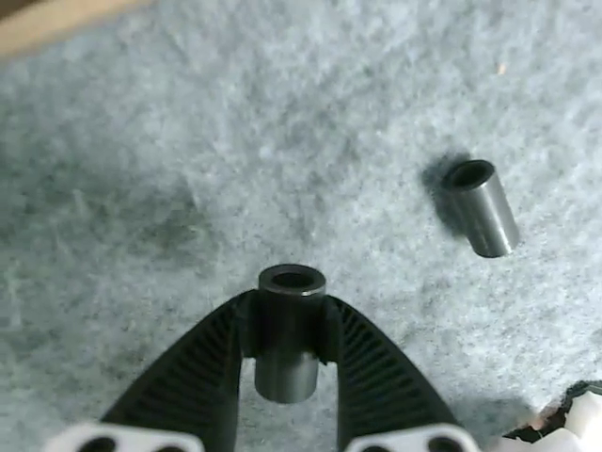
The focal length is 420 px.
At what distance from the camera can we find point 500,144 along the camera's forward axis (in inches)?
5.99

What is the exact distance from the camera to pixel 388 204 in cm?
16.0

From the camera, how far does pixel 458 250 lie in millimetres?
175

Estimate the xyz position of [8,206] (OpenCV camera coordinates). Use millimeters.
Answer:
(-102, -7, 144)

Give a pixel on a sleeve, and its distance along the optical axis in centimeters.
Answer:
[291, 330], 11.1 centimeters

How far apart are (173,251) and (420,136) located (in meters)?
0.099

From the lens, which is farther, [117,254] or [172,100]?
[117,254]

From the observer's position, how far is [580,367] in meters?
0.222

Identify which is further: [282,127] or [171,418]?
[282,127]

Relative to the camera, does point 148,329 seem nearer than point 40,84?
No

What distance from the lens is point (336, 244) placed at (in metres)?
0.166

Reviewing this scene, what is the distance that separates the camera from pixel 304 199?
0.155 metres

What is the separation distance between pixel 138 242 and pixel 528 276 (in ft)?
0.531

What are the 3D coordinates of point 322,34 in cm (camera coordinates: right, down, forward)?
(0.3, -5.8, 12.8)

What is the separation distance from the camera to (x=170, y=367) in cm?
9.1

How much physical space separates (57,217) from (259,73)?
0.086 metres

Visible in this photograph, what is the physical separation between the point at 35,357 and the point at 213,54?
145mm

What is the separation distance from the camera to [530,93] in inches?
5.65
